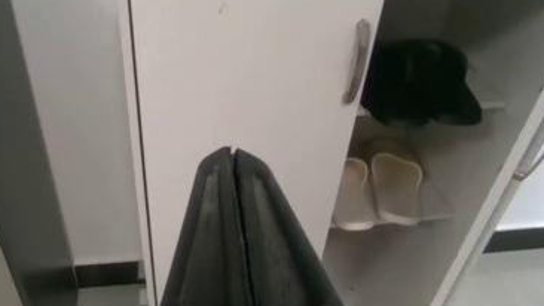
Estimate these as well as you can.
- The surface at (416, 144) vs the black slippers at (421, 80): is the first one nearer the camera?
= no
